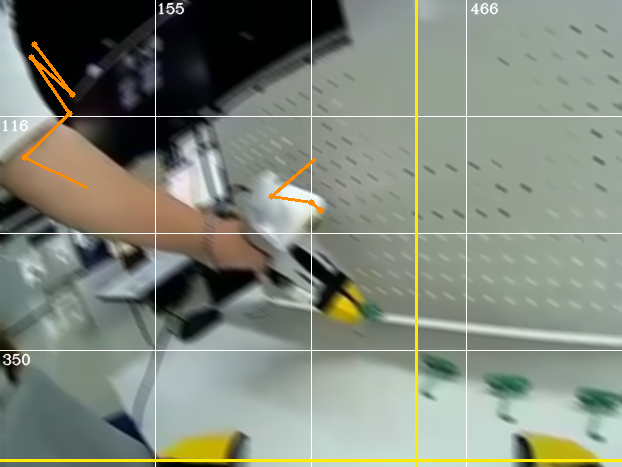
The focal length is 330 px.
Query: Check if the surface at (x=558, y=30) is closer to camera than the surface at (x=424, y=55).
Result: yes
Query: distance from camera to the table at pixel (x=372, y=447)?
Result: 9.7 inches
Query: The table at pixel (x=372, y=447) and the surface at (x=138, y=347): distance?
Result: 114.6 inches
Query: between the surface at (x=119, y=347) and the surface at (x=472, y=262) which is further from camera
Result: the surface at (x=119, y=347)
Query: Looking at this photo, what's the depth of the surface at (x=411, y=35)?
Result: 11.8 inches
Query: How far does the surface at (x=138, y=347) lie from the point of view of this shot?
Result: 100.3 inches
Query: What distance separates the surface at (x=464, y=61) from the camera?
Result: 10.8 inches
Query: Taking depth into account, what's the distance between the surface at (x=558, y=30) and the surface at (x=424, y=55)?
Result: 5.6 inches
